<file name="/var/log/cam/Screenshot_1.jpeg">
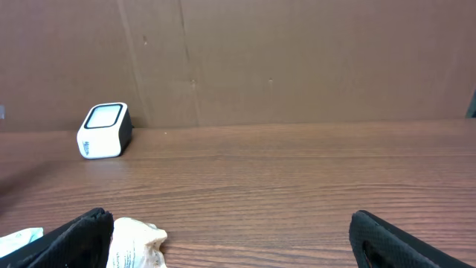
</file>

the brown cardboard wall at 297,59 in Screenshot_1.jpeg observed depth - 0.55 metres.
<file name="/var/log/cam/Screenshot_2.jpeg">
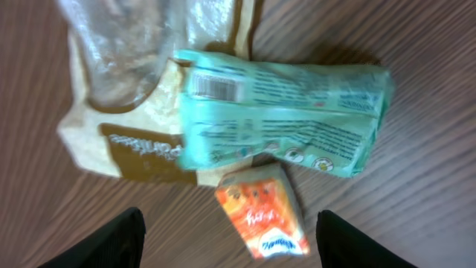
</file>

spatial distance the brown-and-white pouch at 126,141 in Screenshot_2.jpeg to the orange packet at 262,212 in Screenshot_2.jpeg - 0.11 metres.
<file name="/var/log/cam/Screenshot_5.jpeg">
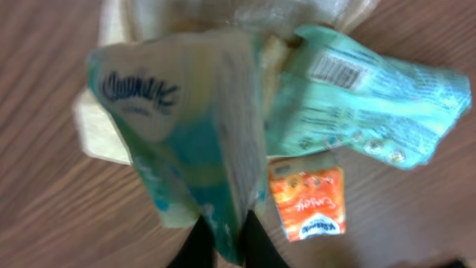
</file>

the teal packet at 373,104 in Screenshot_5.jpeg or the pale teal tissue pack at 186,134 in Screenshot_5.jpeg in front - The pale teal tissue pack.
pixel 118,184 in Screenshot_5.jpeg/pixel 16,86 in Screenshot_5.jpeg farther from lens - Pixel 118,184 in Screenshot_5.jpeg.
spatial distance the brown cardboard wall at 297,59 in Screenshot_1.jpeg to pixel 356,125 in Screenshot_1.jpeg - 0.21 metres.
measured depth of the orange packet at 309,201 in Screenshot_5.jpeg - 0.19 metres.
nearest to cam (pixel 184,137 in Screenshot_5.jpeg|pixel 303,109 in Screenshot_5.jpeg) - Pixel 184,137 in Screenshot_5.jpeg.
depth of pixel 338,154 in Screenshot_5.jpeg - 0.20 metres.
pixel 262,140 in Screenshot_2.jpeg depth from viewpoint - 0.15 metres.
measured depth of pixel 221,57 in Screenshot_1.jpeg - 0.57 metres.
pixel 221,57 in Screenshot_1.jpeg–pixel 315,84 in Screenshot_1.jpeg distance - 0.23 metres.
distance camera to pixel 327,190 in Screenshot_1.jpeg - 0.38 metres.
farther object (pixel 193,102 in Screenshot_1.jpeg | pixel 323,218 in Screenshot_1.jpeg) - Pixel 193,102 in Screenshot_1.jpeg.
